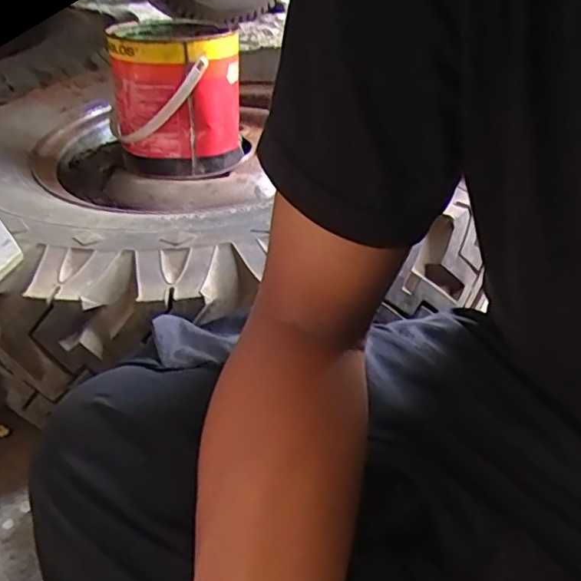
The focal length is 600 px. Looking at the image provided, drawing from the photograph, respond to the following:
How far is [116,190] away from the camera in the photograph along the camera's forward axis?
28.54 inches

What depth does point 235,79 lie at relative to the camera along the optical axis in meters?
0.697

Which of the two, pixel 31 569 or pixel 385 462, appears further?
pixel 31 569

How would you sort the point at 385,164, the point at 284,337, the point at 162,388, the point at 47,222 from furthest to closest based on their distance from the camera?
the point at 47,222 > the point at 162,388 > the point at 284,337 > the point at 385,164

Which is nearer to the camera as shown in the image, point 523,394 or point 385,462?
point 385,462

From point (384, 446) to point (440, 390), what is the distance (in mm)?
71

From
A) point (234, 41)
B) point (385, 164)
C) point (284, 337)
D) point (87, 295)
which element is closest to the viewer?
point (385, 164)

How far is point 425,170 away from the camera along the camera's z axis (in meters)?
0.278

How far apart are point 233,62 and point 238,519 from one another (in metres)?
0.556

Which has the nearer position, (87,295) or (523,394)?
(523,394)

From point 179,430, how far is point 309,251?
0.418ft

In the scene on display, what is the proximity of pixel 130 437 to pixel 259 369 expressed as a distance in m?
0.087

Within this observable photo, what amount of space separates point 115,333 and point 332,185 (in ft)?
0.917

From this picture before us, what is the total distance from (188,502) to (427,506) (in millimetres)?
139

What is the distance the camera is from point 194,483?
1.082 ft

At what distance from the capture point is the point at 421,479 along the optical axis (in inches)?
13.98

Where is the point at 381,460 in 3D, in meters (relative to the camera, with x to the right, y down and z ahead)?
(0.052, 0.099, 0.350)

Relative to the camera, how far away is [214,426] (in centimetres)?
32.4

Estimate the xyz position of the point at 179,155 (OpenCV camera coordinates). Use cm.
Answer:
(-12.9, -15.7, 70.3)

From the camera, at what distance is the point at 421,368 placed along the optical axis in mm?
425

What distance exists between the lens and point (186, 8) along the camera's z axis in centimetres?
175.9

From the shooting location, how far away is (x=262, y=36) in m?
1.893

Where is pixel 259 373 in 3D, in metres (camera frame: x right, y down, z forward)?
(-0.017, 0.045, 0.326)
